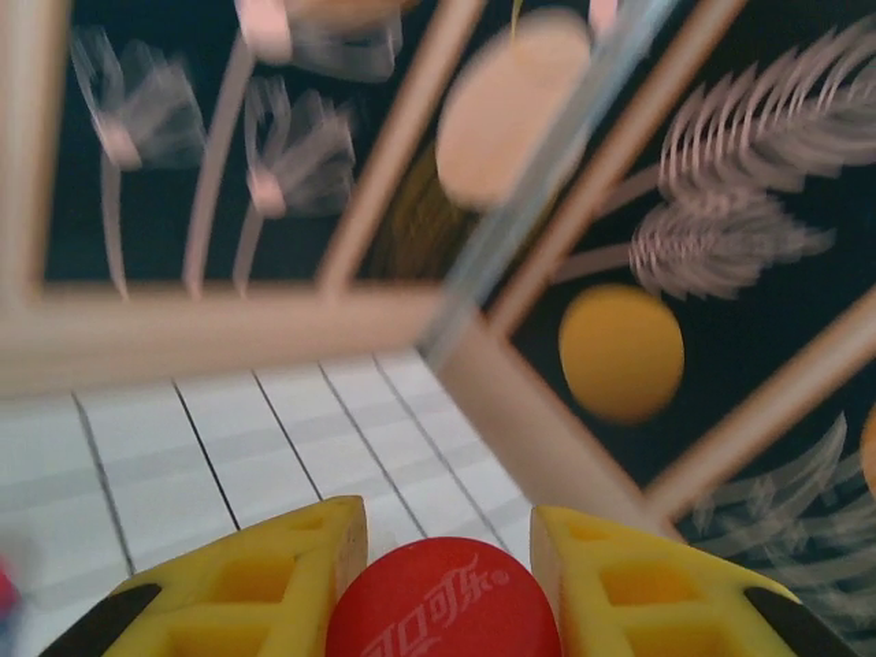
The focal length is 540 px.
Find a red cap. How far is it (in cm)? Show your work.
Position in the image: (442, 596)
Edge pixels: (341, 597), (545, 597)
Apparent size = 545 − 341 = 204 px
Real size ≈ 2.9 cm
Distance = focal length × real size ÷ apparent size = 540 × 2.9 ÷ 204 = 7.7 cm
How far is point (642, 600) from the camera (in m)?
0.071
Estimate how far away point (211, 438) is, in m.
0.605
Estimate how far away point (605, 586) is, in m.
0.065
